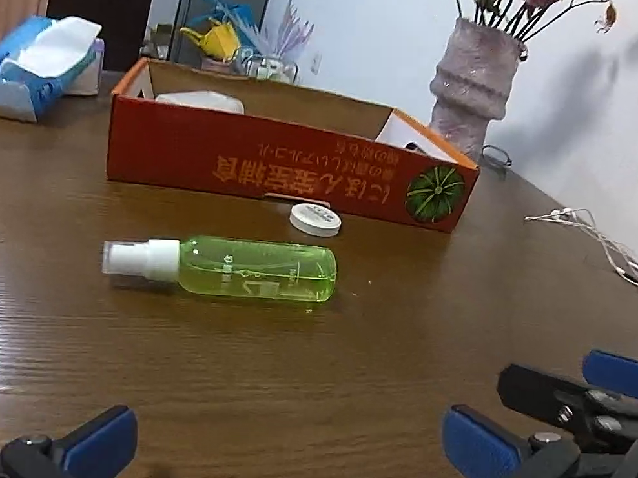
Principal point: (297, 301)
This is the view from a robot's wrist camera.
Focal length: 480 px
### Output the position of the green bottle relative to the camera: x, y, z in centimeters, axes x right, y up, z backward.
(-4.6, 1.4, -25.1)

